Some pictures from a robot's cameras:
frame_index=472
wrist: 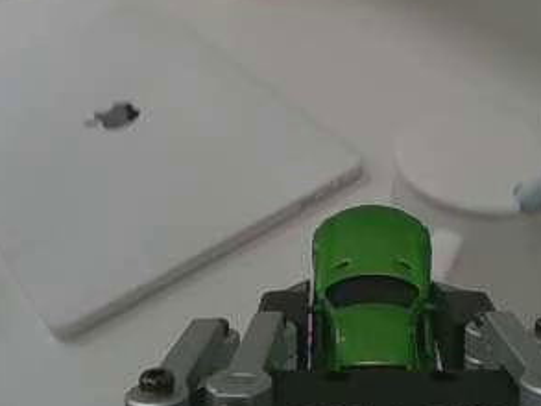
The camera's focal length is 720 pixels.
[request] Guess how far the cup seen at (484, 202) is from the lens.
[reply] 0.309 metres.
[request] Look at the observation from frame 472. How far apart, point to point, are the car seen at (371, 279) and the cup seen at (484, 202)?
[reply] 0.131 metres.
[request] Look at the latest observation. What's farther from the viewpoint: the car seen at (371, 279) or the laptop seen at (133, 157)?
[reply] The laptop.
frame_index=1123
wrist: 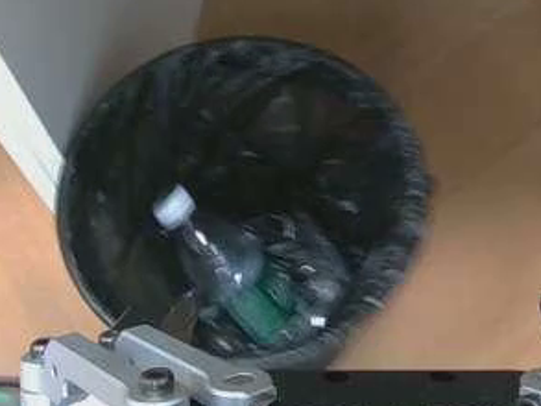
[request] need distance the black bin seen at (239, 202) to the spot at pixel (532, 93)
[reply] 0.385 metres.
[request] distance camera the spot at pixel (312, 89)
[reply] 0.558 metres.
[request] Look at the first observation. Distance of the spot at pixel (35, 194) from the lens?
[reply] 0.471 metres.
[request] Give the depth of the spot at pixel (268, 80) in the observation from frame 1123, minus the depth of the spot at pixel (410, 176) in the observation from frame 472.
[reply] 0.242 metres.
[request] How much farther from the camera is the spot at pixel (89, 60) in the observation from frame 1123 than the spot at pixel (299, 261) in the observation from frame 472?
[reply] 0.134 metres.
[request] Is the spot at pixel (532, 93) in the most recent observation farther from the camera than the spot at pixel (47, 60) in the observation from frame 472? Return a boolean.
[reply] True
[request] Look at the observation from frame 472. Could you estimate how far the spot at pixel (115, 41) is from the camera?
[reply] 0.609 metres.
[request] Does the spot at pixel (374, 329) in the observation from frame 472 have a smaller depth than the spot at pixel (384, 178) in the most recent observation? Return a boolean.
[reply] True
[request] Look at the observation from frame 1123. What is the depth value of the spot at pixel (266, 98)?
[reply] 0.583 metres.
